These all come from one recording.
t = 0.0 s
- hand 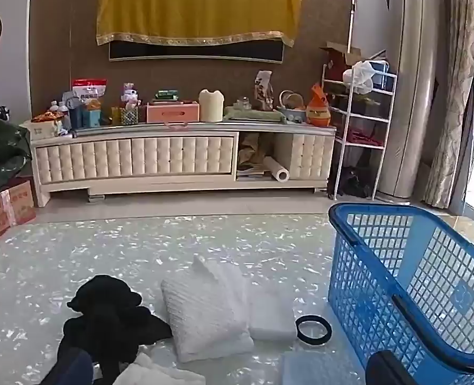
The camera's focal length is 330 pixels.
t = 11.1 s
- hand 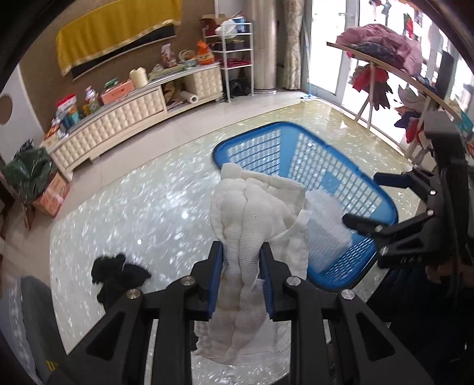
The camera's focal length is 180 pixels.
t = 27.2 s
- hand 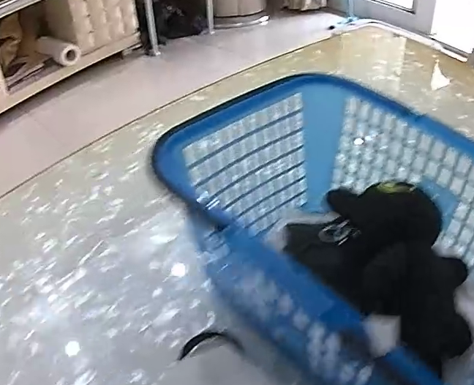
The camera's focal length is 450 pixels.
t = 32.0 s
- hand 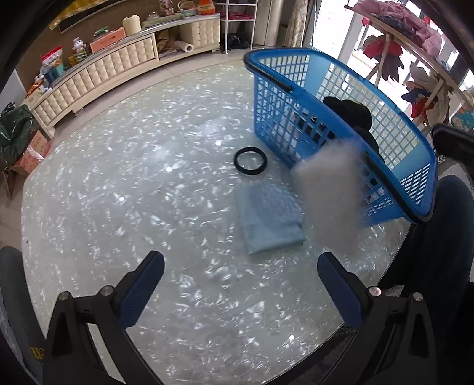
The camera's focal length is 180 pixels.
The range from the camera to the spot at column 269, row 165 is 25 cm.
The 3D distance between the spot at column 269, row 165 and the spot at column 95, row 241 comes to 27 cm.
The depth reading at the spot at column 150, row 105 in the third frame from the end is 124 cm.
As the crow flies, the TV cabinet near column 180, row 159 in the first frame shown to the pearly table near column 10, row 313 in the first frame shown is 139 cm.
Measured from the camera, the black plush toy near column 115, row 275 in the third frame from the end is 24 cm away.
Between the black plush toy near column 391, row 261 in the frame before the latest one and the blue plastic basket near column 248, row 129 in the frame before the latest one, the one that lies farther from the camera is the blue plastic basket.
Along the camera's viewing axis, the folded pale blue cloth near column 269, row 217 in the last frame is 22 cm out.
